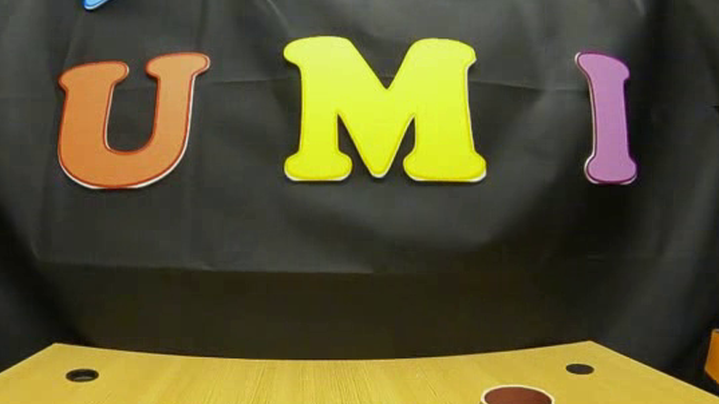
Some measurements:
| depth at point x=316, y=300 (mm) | 668 |
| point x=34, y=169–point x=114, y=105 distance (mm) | 194 |
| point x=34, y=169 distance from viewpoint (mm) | 584 |
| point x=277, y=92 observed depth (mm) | 713 |
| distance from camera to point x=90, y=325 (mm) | 599 |
